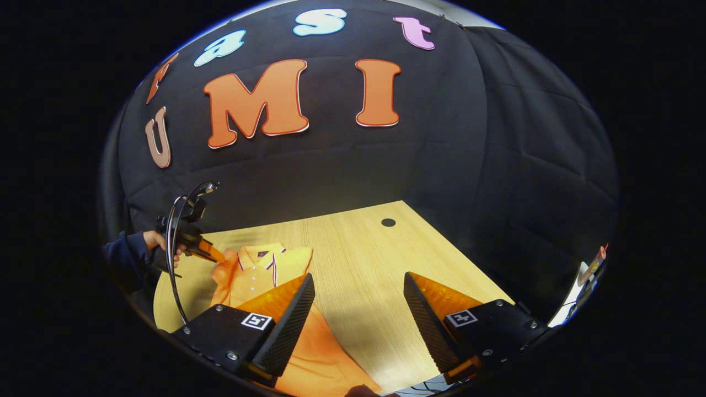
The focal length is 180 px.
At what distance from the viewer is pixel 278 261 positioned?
451 millimetres

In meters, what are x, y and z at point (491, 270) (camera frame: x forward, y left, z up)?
(0.674, -0.747, -0.413)

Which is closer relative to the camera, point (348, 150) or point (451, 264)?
point (451, 264)

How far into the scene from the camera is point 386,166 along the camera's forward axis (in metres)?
0.650

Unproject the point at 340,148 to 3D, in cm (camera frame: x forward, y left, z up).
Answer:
(55.9, 4.4, 20.8)

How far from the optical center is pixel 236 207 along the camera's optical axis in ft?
1.877

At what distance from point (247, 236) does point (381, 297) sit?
534mm

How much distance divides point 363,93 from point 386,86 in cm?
8.7

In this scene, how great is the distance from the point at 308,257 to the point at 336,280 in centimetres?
12.1

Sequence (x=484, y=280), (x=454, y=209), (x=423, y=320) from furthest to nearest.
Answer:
1. (x=454, y=209)
2. (x=484, y=280)
3. (x=423, y=320)

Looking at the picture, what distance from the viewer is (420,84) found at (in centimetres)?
46.3

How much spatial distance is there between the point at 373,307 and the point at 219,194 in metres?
0.651

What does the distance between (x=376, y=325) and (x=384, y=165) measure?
57.8 cm

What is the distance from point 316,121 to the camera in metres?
0.481

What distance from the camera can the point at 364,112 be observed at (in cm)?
49.7

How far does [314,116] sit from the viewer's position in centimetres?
46.9

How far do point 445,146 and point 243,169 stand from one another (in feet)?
2.591

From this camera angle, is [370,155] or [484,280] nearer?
[484,280]

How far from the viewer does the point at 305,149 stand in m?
0.531

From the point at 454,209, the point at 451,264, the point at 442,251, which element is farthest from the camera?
the point at 454,209

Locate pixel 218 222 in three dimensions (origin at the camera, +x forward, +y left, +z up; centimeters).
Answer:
(58.0, 56.9, -9.2)

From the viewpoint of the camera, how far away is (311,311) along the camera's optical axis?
0.309 meters

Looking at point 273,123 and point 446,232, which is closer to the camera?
point 273,123
